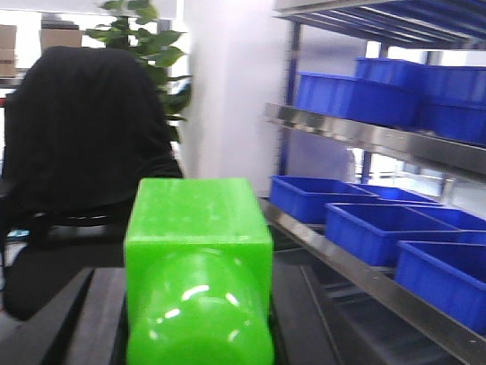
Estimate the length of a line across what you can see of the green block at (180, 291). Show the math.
True span ≈ 2.8 cm
Edges: (127, 292), (271, 290)
Span in pixels = √((271 - 127)² + (292 - 290)²) = 144 px
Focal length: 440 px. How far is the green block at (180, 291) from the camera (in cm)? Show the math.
Depth = focal length × true span / span in pixels = 440 × 2.8 / 144 = 8.6 cm
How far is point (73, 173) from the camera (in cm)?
157.9
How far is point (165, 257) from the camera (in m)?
0.085
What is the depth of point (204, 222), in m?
0.092
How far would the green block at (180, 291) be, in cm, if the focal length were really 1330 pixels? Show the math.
Depth = focal length × true span / span in pixels = 1330 × 2.8 / 144 = 25.9 cm
